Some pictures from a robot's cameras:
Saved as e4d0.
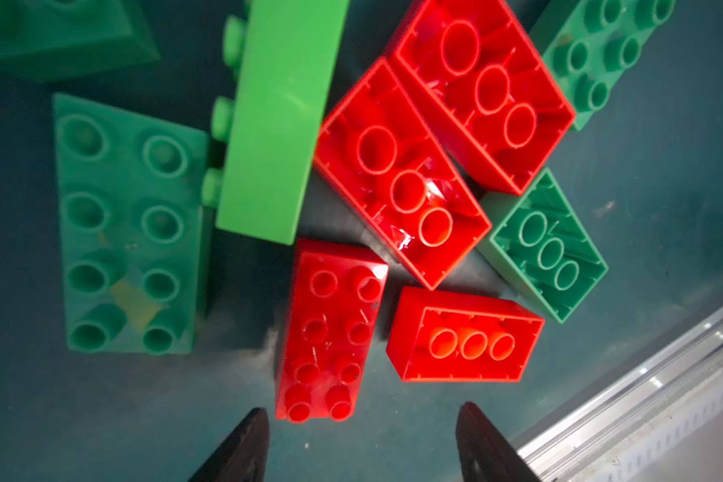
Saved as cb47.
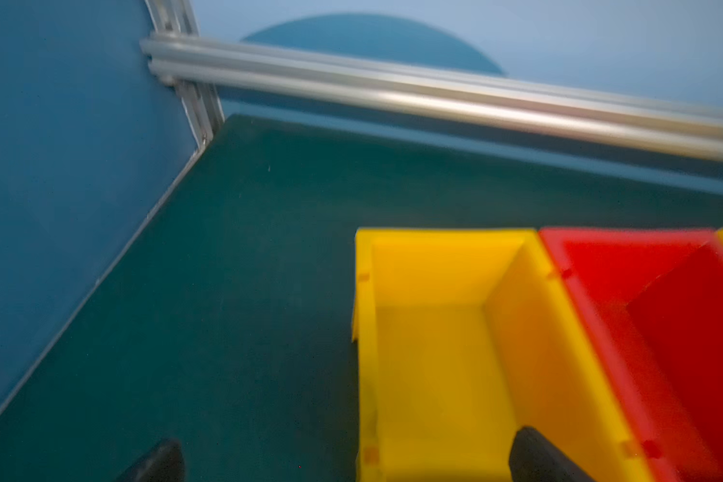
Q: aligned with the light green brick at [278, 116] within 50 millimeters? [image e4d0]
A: no
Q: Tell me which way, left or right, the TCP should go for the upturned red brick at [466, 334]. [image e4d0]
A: Right, that's it.
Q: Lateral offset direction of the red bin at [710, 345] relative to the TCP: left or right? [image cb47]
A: Right!
